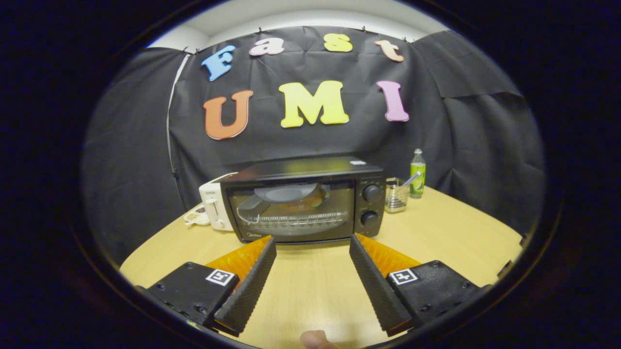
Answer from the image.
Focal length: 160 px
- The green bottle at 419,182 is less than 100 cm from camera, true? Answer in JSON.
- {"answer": true}
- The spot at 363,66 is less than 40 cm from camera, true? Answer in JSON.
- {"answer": false}
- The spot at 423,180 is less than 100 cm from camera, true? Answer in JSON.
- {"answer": true}
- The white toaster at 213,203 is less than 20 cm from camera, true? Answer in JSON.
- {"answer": false}
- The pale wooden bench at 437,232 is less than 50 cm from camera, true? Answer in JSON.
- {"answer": true}
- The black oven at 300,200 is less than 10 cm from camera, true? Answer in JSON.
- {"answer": false}
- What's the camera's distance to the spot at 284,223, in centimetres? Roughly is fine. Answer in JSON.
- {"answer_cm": 29}
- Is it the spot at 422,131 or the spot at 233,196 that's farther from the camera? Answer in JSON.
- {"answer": "spot at 422,131"}
